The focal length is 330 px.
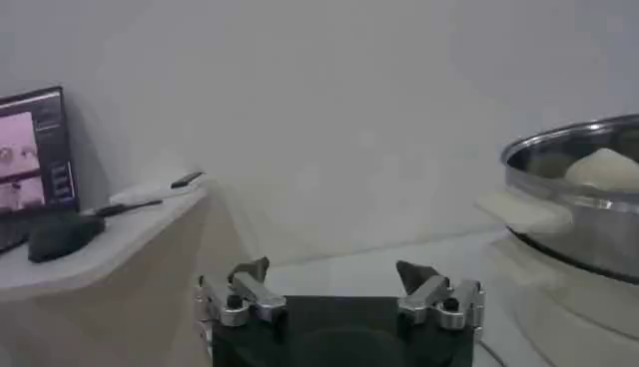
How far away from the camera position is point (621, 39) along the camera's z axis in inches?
21.35

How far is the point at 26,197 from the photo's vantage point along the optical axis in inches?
25.66

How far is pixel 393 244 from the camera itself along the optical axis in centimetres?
68.3

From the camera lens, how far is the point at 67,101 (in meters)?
0.67

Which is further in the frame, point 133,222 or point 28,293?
point 133,222

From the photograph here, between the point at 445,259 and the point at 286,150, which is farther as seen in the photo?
the point at 286,150

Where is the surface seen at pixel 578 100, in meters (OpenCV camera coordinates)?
(0.460, -0.148, 0.575)

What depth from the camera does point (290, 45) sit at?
1.970ft

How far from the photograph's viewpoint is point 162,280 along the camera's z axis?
77.0cm

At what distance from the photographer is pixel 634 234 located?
24.1cm

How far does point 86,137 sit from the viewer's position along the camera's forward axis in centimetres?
68.5

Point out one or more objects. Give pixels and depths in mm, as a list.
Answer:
- screen [35,150]: 650 mm

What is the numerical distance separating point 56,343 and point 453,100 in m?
1.12

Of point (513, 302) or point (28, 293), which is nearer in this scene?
point (28, 293)

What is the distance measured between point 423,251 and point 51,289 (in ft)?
1.87

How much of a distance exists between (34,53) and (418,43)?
0.74 m

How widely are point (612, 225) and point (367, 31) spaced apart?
18.40 inches

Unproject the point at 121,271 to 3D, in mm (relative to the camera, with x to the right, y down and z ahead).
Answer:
(-461, 207, 770)
